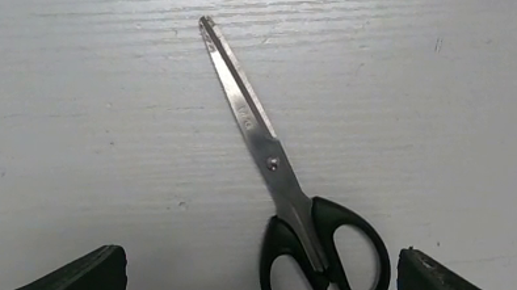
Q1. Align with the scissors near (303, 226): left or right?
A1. right

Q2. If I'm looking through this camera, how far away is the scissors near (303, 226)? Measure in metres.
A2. 0.249 m

